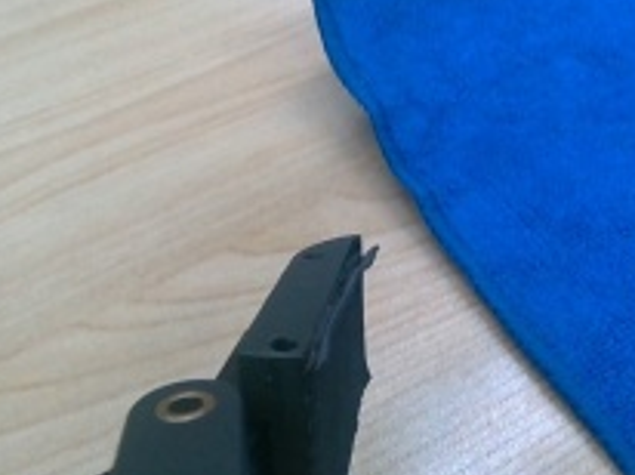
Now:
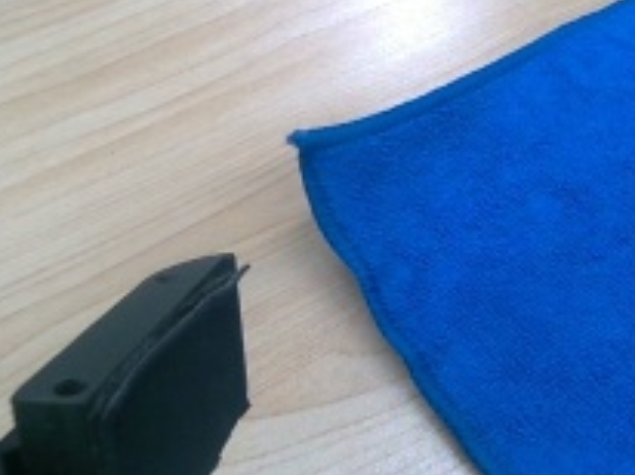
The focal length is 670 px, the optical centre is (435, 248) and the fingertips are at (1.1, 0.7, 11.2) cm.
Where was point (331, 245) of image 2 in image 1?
[342, 82]
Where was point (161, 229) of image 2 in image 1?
[169, 77]
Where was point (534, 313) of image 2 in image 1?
[555, 166]
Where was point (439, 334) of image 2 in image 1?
[453, 179]
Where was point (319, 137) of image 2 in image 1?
out of view
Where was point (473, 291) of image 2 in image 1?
[490, 143]
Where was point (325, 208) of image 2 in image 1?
[337, 43]
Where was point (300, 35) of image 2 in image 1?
out of view
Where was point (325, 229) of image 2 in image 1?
[336, 65]
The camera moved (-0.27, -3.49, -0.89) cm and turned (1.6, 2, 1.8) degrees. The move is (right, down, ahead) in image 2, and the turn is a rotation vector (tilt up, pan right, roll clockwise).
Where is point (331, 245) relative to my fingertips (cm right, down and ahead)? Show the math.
Same point in image 1: (342, 82)
Lens distortion: small
With the camera's turn undone = (342, 82) rotated by (-1.6, -2, -1.8) degrees = (314, 104)
Shift in y = 104 - 245 = -141 px
Pixels from centre = 104 - 248 = -144 px
Depth = (focal length · move down - pixels from centre · move ahead) / shift = (670 · (-3.49) - (-144) · (-0.89)) / (-141) = (-2338.3 - 128.16) / (-141) = -2466.46 / (-141) = 17.5 cm
Right of the camera = (x - centre x) · depth / focal length = (331 - 435) · 17.5 / 670 = -2.7 cm
Down from the camera = (y - centre y) · depth / focal length = (245 - 248) · 17.5 / 670 = -0.1 cm
Offset = (right, down, depth) - fingertips = (-2.7, -0.1, 17.5) - (1.1, 0.7, 11.2) = (-3.8, -0.8, 6.3) cm
Is that point where the fingertips would close? no
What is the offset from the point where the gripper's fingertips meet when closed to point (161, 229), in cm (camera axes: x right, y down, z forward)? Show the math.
Same point in image 1: (169, 77)
Lens distortion: small
With the camera's turn undone = (169, 77) rotated by (-1.6, -2, -1.8) degrees = (138, 103)
Shift in y = 103 - 229 = -126 px
Pixels from centre = 103 - 248 = -145 px
Depth = (focal length · move down - pixels from centre · move ahead) / shift = (670 · (-3.49) - (-145) · (-0.89)) / (-126) = (-2338.3 - 129.05) / (-126) = -2467.35 / (-126) = 19.6 cm
Right of the camera = (x - centre x) · depth / focal length = (161 - 435) · 19.6 / 670 = -8.0 cm
Down from the camera = (y - centre y) · depth / focal length = (229 - 248) · 19.6 / 670 = -0.6 cm
Offset = (right, down, depth) - fingertips = (-8.0, -0.6, 19.6) - (1.1, 0.7, 11.2) = (-9.1, -1.3, 8.4) cm
Is that point where the fingertips would close? no
